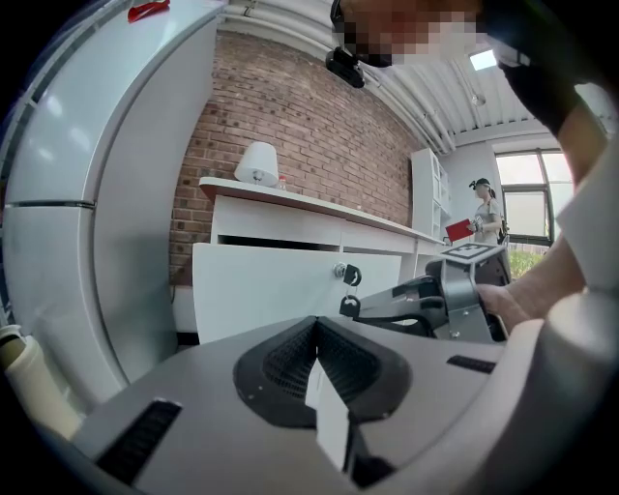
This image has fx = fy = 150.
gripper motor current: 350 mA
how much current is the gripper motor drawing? the gripper motor is drawing 350 mA.
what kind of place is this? it's an indoor room with a fridge, a long white counter with drawers, and a big window.
Which is farther away in this picture, the spot at column 350, row 200 or the spot at column 388, row 176? spot at column 388, row 176
Is the distance from the camera to the spot at column 425, row 186 smaller than the distance from the camera to the spot at column 355, row 118? no
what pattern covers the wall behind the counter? brick
Quick one: depth of the lamp at column 256, row 162? Measure in m. 0.551
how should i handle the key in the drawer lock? grip its head firmly and turn it gently so it doesn't bend or snap.
